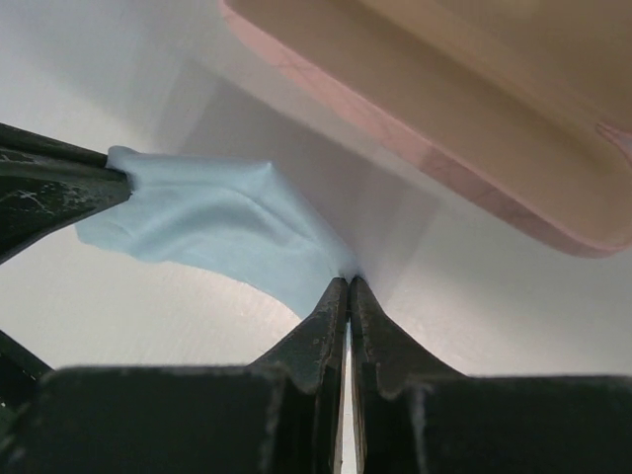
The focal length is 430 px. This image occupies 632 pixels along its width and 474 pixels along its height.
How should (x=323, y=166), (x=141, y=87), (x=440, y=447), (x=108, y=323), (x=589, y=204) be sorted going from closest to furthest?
(x=440, y=447) → (x=589, y=204) → (x=323, y=166) → (x=141, y=87) → (x=108, y=323)

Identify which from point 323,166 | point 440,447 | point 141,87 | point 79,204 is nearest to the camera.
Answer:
point 440,447

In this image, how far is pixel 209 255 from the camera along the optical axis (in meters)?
0.17

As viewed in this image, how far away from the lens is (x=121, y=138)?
216mm

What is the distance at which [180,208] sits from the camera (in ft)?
0.53

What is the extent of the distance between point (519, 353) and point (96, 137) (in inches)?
8.84

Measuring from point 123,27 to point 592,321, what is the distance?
245mm

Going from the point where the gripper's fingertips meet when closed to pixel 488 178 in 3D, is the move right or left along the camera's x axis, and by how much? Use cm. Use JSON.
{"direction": "right", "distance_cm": 3.8}

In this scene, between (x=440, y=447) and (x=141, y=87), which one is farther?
(x=141, y=87)

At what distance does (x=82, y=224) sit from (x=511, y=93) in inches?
6.84

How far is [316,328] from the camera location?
0.10 m

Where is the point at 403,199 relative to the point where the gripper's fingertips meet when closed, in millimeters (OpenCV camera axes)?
(26, -33, 30)

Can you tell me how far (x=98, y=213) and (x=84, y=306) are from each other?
93 millimetres

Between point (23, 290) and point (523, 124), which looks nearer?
point (523, 124)

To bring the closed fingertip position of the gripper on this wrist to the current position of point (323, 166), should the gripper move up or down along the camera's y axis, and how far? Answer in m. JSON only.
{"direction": "up", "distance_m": 0.048}

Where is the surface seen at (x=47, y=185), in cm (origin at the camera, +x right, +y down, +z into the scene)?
(-8.1, -1.6, 13.6)

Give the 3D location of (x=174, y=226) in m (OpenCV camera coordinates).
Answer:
(-0.053, -0.004, 0.167)

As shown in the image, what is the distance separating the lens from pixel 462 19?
0.15m

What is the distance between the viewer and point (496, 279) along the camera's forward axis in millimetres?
172

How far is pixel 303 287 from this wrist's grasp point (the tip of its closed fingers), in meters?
0.02

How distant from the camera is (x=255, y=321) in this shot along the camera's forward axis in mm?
211

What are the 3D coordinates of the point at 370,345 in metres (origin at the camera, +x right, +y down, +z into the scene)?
(0.012, 0.022, 0.087)

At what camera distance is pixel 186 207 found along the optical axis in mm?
162

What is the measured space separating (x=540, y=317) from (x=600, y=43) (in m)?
0.11

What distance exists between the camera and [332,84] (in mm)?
129

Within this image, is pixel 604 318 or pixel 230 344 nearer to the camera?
pixel 604 318

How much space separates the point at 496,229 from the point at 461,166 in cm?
6.1
